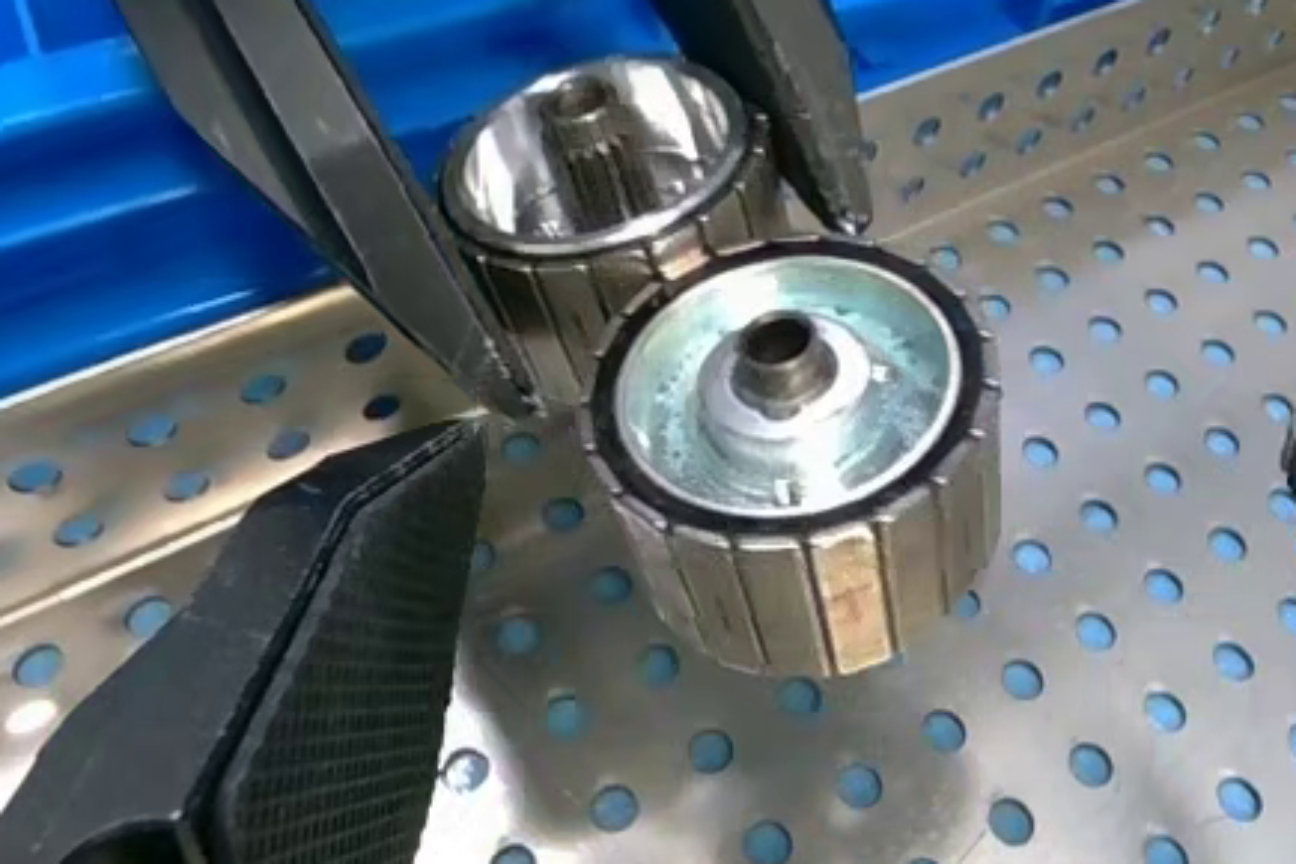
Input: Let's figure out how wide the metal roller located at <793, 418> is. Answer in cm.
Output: ~3.4 centimeters
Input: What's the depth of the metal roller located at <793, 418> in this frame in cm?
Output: ~10.2 centimeters
